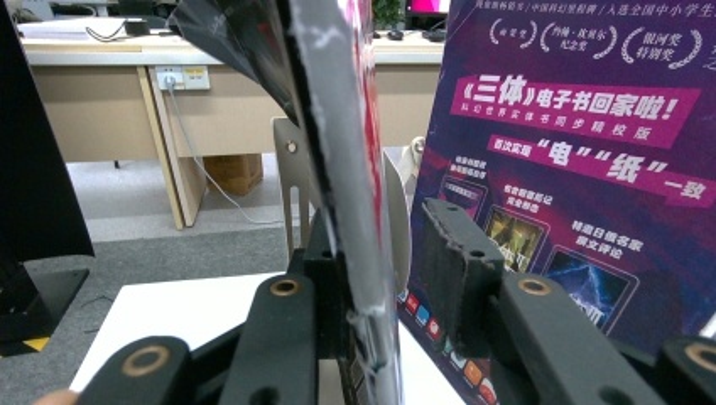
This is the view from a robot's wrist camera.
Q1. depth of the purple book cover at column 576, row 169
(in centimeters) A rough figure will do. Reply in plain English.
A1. The camera's distance to the purple book cover at column 576, row 169 comes out to 18 cm.

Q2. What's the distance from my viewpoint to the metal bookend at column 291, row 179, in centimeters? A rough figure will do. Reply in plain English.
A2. In this image, the depth of the metal bookend at column 291, row 179 is roughly 28 cm.

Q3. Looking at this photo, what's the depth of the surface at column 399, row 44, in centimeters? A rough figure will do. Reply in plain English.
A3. The surface at column 399, row 44 appears at a camera distance of 147 cm.

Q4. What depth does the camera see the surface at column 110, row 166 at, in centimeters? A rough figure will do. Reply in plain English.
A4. Judging by eye, the surface at column 110, row 166 is 214 cm from the camera.

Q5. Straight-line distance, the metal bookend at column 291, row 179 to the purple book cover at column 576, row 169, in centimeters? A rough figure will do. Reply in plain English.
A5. Straight-line distance, the metal bookend at column 291, row 179 to the purple book cover at column 576, row 169: 18 cm.

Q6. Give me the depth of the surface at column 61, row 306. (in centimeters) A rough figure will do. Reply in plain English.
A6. The distance between the lens and the surface at column 61, row 306 is 118 cm.

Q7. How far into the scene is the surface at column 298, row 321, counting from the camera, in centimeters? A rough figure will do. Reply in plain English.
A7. Looking through the camera, the surface at column 298, row 321 is about 6 cm away.

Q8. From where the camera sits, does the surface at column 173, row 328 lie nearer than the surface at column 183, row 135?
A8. yes

